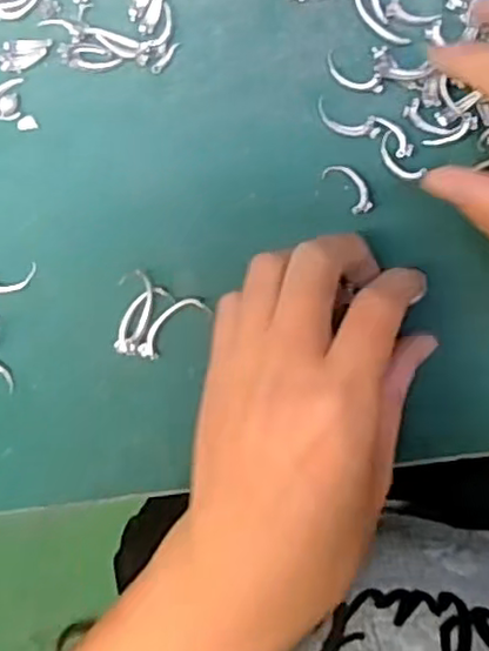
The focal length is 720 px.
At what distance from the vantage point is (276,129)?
27.2cm

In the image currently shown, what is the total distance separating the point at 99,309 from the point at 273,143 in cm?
9.6

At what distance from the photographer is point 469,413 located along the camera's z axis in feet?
0.961

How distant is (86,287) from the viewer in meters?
0.293

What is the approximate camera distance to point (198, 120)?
0.902 ft

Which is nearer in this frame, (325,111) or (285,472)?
(285,472)

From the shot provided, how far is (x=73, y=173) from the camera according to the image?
28.5 cm

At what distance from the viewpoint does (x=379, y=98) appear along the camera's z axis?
265 millimetres

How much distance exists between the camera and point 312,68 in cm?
26.7

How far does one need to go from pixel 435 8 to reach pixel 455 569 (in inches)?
8.53

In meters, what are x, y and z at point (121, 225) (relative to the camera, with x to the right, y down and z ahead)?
(-0.049, -0.041, 0.287)

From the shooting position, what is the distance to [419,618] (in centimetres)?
27.4

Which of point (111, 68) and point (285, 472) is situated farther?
point (111, 68)

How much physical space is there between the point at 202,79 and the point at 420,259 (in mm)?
110

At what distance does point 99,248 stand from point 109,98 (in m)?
0.061

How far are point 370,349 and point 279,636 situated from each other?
0.296ft

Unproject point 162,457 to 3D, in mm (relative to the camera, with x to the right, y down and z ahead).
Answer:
(-33, 50, 299)

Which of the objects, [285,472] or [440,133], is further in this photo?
[440,133]

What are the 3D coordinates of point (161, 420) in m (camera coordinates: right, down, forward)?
(-0.033, 0.035, 0.296)

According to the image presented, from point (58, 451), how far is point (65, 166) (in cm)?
11.5

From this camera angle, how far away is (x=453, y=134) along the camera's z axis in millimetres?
264
